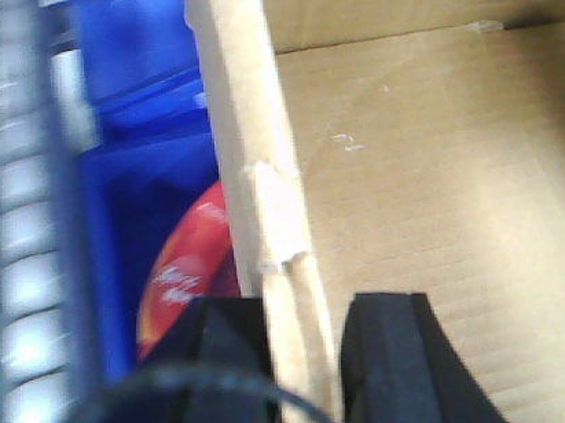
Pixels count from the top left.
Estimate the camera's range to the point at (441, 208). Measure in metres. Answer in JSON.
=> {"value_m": 0.326}
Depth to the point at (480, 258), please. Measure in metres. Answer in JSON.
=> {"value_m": 0.320}
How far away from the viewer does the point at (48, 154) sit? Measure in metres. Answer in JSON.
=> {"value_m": 0.452}
